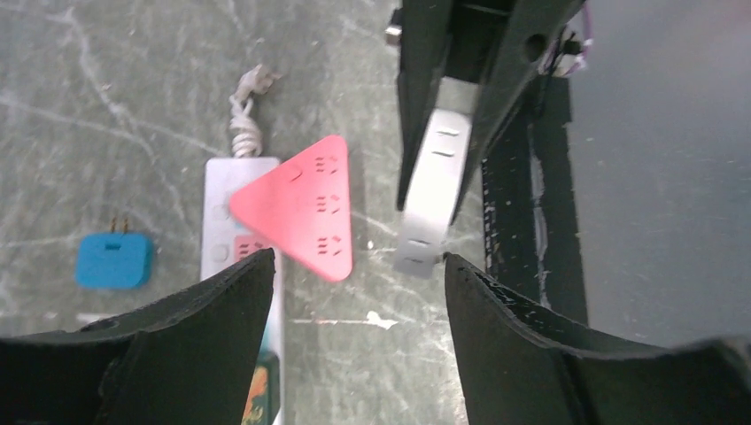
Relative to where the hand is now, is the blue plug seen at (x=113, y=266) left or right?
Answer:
That's left.
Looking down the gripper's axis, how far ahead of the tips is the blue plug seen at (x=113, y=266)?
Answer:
11.9 cm or so.
